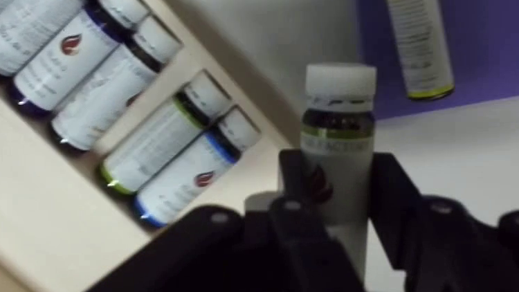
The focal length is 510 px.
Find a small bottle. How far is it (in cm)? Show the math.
Position in the image: (412, 0)
Edge pixels: (393, 28), (442, 18)
Size in pixels = sqrt((442 - 393)**2 + (28 - 18)**2) = 50 px
True size ~ 2.4 cm
Distance from the camera = focal length * true size / size in pixels = 510 * 2.4 / 50 = 24.5 cm
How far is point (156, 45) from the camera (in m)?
0.248
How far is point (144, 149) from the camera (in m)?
0.259
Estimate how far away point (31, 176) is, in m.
0.278
